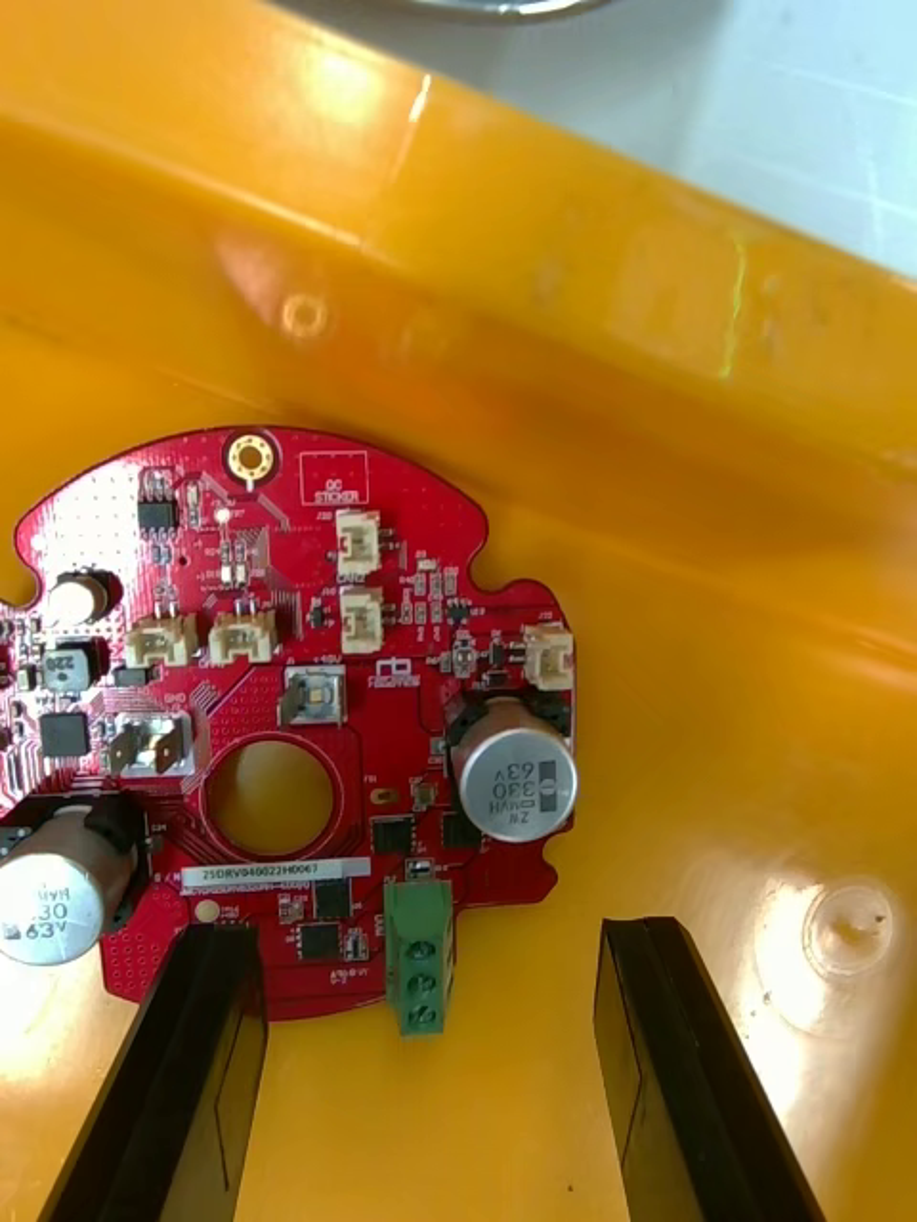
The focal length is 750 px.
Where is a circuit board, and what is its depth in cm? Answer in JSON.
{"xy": [195, 600], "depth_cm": 10.5}
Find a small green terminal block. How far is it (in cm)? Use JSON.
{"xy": [419, 927], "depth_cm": 10.6}
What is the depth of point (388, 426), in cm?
10.4
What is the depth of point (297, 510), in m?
0.105
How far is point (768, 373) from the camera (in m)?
0.063
